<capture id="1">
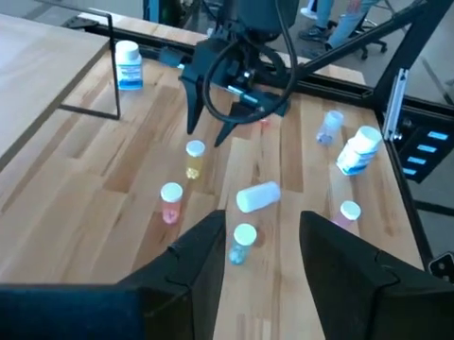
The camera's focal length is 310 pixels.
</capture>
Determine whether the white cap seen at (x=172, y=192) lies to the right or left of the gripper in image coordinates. left
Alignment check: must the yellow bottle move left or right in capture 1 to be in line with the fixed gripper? right
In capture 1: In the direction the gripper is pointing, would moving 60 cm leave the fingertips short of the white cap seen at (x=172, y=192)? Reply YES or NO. NO
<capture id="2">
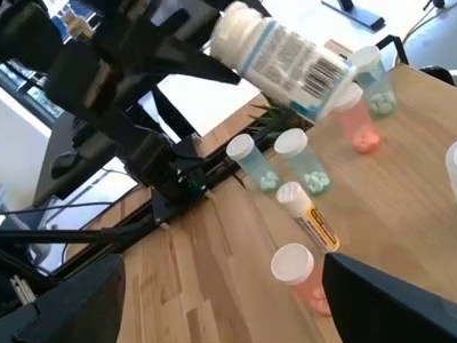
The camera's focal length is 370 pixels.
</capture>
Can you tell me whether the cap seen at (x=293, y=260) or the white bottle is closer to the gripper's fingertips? cap
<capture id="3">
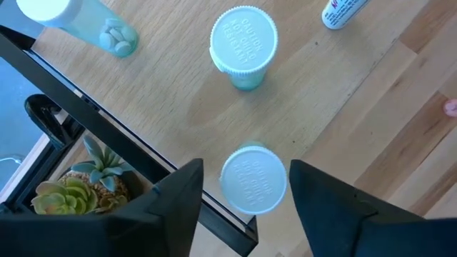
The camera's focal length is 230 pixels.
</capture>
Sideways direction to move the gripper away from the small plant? right
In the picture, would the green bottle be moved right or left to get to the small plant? left
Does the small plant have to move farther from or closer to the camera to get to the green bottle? closer
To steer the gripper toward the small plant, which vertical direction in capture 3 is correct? down
